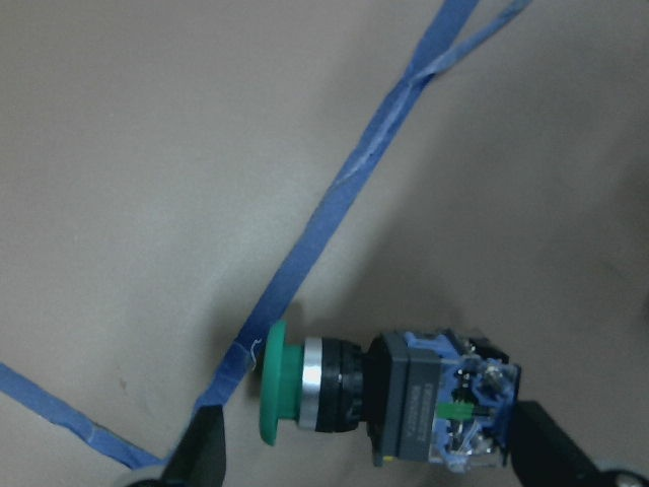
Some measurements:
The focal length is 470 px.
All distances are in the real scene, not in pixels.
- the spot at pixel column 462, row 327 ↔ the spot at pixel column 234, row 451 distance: 9.6 centimetres.
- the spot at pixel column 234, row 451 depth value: 17.6 centimetres.
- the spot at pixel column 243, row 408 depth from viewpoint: 17.4 centimetres.
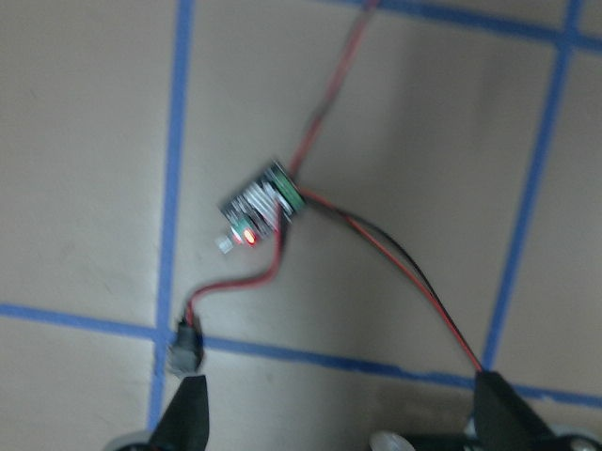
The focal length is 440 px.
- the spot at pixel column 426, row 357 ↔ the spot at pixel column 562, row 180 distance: 16.1 centimetres.
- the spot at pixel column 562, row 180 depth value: 30.6 centimetres.
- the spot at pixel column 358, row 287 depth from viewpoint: 32.0 centimetres.
